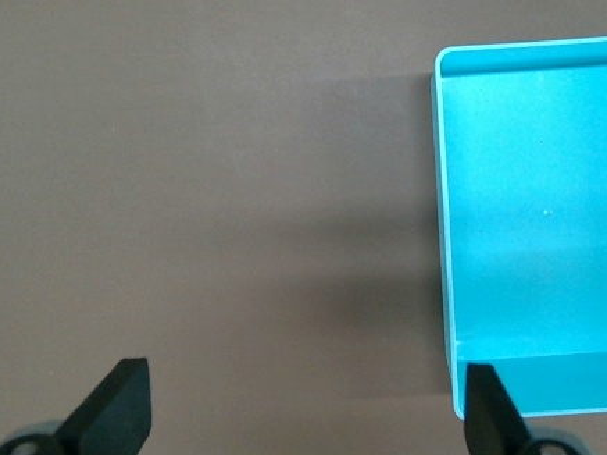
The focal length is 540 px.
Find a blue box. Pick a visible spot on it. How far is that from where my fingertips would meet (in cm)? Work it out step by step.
Where the fingertips would meet: at (312, 376), depth ≈ 16.4 cm
Blue box: at (586, 149), depth ≈ 53.6 cm
Forward = object depth - fingertip depth = 53.6 - 16.4 = 37.2 cm
Right of the fingertips ≈ 25.0 cm
Down from the fingertips ≈ -9.0 cm
Distance = √(forward² + right² + down²) = √(37.2² + 25.0² + (-9.0)²) = 45.7 cm
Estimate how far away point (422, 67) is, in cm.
53.3
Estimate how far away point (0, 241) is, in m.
0.558
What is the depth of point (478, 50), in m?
0.436
